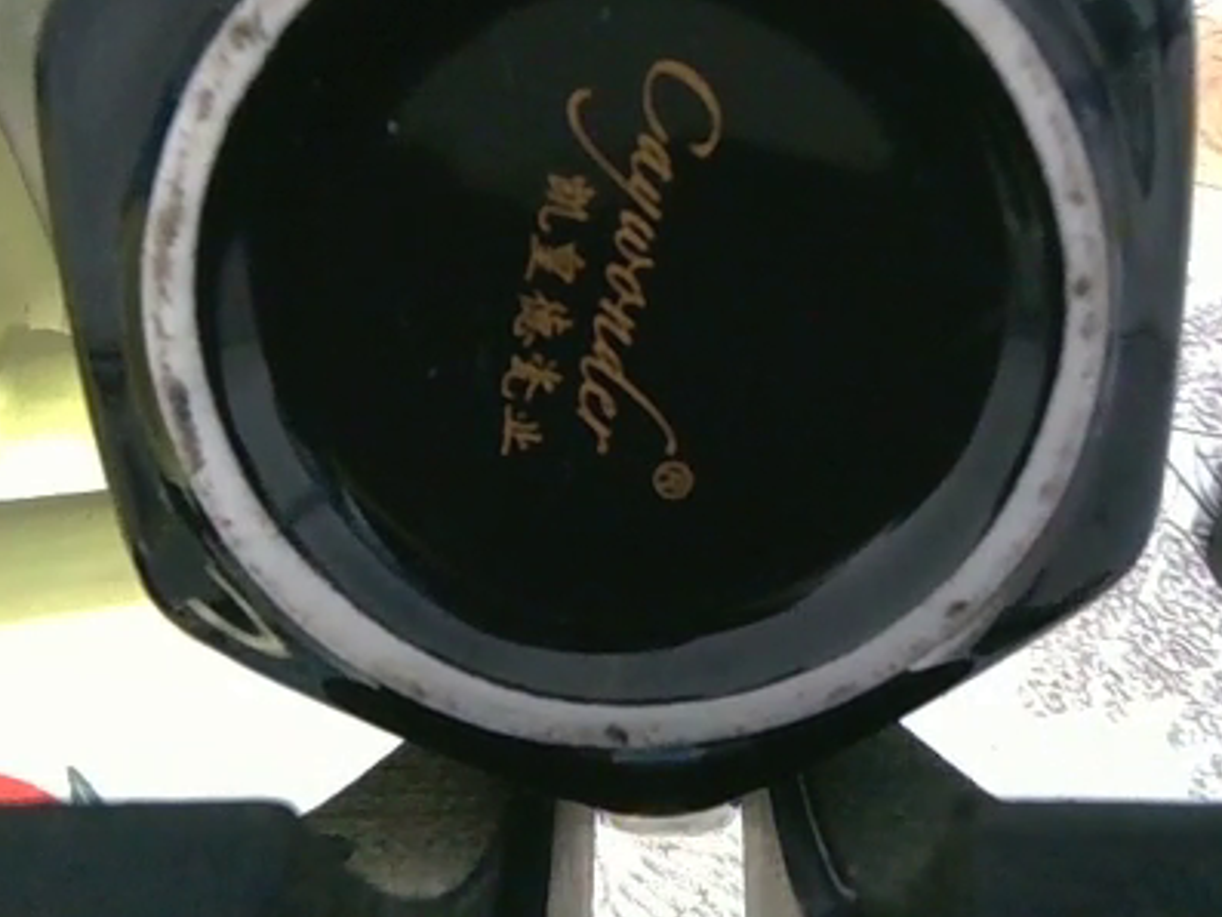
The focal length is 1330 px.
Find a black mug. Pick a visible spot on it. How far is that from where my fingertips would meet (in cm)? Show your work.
Where the fingertips would meet: pixel (682, 590), depth: about 14.9 cm
Black mug: pixel (617, 38), depth: about 6.4 cm
Forward = object depth - fingertip depth = 6.4 - 14.9 = -8.5 cm
Right of the fingertips: about -0.2 cm
Down from the fingertips: about -3.7 cm
Straight-line distance = sqrt(forward^2 + right^2 + down^2) = sqrt((-8.5)^2 + (-0.2)^2 + (-3.7)^2) = 9.3 cm
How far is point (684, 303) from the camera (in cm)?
6.7
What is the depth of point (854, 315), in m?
0.07
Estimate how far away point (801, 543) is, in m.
0.07
